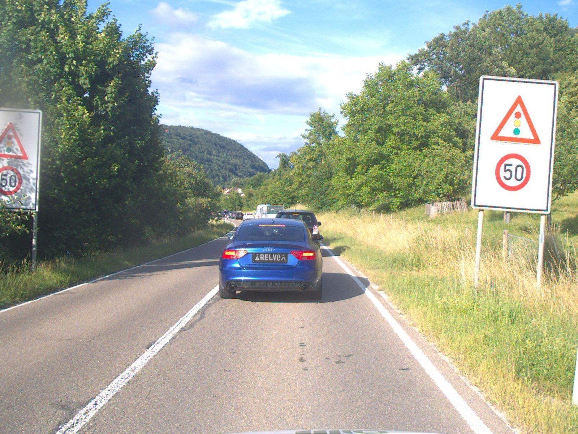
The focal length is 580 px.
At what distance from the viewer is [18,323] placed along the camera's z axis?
26.3ft

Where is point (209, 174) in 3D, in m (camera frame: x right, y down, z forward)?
(-6.41, -3.30, 47.55)

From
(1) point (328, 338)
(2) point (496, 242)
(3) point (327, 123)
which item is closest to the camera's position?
(1) point (328, 338)

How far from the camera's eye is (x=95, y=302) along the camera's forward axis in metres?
9.84

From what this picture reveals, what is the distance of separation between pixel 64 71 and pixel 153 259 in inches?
238

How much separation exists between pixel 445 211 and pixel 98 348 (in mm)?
32326

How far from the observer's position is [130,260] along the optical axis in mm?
16948

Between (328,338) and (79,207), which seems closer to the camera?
(328,338)

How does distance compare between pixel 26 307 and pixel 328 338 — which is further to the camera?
pixel 26 307

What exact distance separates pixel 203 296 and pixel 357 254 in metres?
9.74

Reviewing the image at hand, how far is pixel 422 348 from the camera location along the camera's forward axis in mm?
6663

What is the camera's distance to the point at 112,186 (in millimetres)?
17572

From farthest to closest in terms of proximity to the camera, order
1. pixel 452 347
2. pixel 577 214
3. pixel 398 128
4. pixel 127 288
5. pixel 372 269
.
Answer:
pixel 398 128 → pixel 577 214 → pixel 372 269 → pixel 127 288 → pixel 452 347

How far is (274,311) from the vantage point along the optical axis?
9.24 metres

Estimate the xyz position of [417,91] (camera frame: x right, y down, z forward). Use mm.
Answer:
(10222, -9512, 46027)

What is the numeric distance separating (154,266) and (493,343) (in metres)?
11.9

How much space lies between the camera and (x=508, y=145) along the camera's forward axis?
9096 millimetres

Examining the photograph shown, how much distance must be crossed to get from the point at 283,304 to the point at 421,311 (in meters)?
2.39

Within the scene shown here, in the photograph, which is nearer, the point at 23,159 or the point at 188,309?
the point at 188,309

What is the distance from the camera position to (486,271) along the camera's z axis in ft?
38.2

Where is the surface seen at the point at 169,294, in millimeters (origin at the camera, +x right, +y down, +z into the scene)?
(-2169, 1353, 10734)

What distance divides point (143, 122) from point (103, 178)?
2.96 metres

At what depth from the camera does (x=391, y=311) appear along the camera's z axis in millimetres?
9239
